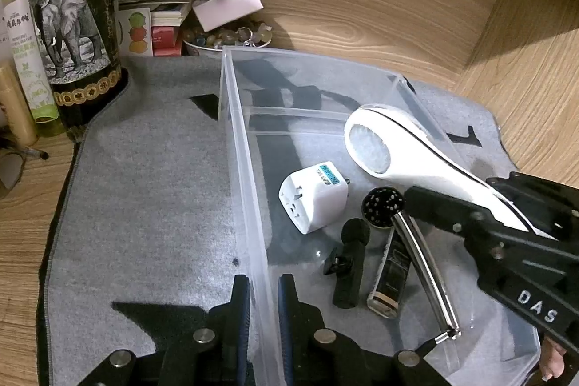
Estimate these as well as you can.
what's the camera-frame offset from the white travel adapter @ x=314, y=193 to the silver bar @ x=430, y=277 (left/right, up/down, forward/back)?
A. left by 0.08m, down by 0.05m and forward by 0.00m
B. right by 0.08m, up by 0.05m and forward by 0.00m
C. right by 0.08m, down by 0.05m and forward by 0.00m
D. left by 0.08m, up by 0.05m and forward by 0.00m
C. right by 0.08m, down by 0.05m and forward by 0.00m
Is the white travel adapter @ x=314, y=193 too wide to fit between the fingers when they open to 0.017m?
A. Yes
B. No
A. Yes
